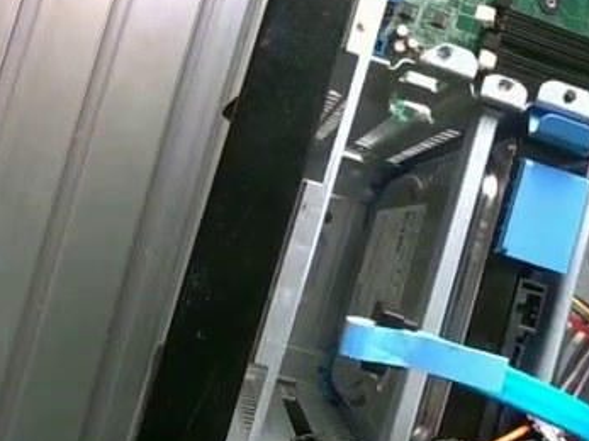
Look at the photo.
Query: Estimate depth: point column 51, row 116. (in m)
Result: 0.319
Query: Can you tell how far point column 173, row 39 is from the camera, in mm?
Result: 326
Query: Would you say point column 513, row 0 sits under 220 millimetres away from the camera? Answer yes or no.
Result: no
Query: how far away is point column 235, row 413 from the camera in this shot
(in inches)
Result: 6.1
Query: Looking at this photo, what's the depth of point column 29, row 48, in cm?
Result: 31.8
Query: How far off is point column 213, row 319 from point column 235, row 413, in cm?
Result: 2.3
